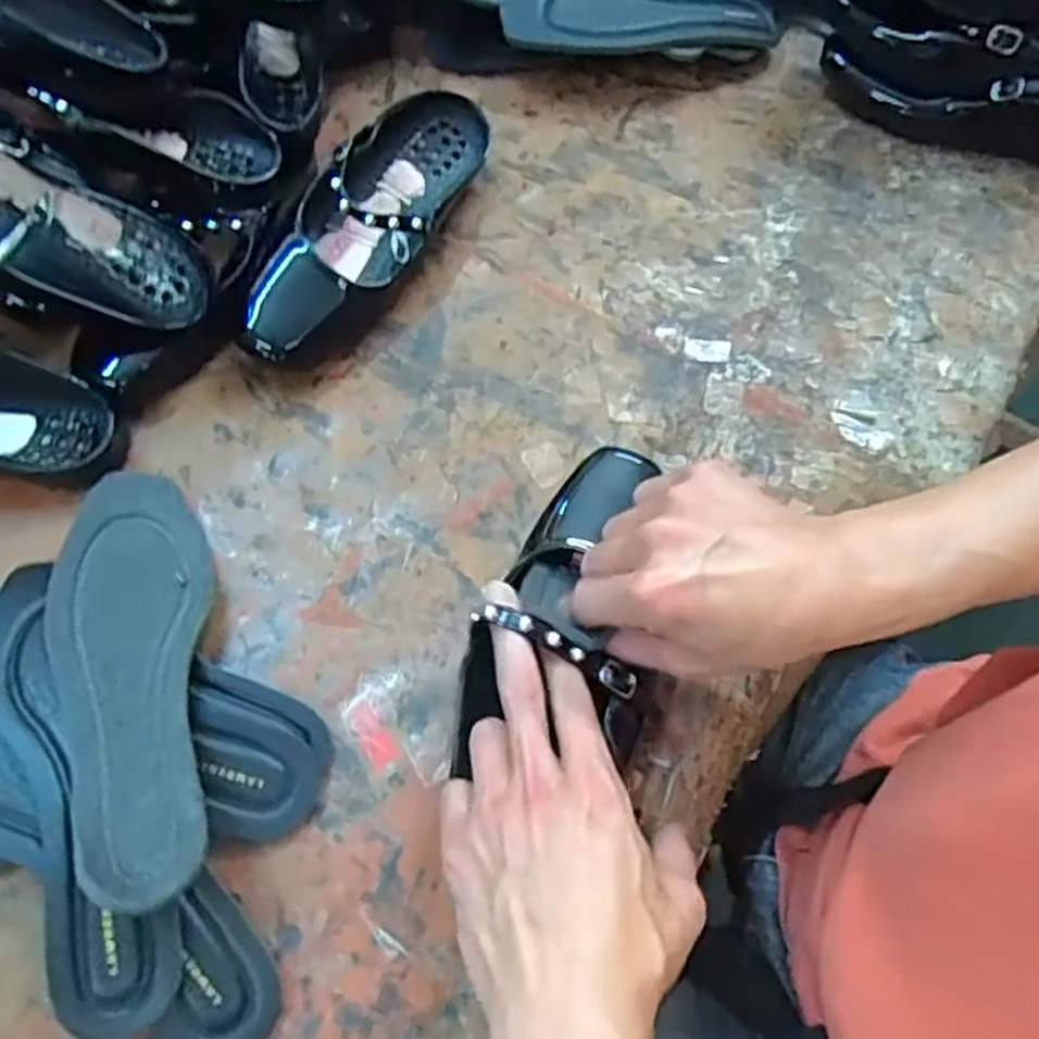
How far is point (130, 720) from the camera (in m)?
0.367
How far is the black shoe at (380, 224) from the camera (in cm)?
51.5
